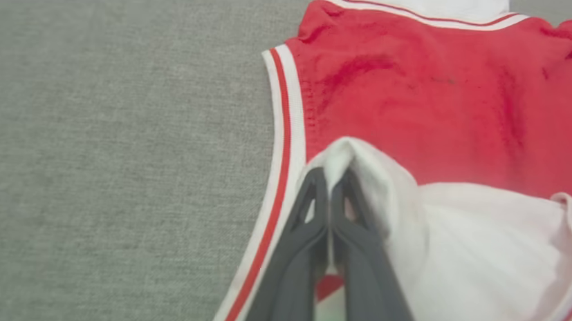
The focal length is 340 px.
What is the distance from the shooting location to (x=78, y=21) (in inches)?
8.36

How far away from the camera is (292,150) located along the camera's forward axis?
0.16 meters

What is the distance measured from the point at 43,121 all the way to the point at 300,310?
0.530 feet

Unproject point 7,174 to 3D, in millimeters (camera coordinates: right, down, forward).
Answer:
(-113, 6, 157)

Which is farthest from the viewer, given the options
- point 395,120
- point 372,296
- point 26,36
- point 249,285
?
point 26,36

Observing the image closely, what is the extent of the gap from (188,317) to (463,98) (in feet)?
0.58

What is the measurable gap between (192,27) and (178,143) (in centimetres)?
8.6

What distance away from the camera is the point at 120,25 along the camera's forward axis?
21.1 cm

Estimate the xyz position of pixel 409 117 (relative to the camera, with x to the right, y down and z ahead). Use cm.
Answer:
(6.6, -2.4, 17.3)

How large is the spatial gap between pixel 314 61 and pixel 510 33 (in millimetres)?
149

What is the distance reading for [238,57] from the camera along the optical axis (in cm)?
19.9

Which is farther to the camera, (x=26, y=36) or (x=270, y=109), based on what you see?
(x=26, y=36)

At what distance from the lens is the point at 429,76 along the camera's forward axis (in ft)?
0.63

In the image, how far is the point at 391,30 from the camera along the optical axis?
20.8 centimetres

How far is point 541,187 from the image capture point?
155 mm

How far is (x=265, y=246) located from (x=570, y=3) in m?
0.39

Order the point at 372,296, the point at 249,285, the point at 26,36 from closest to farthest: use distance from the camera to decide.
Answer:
the point at 372,296, the point at 249,285, the point at 26,36

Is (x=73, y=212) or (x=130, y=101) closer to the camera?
(x=73, y=212)

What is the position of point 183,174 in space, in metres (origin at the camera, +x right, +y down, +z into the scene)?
(-0.044, 0.006, 0.158)

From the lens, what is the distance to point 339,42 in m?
0.20

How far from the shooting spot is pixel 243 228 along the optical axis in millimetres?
145

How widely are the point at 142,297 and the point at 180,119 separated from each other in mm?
81

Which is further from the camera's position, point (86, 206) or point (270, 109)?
point (270, 109)
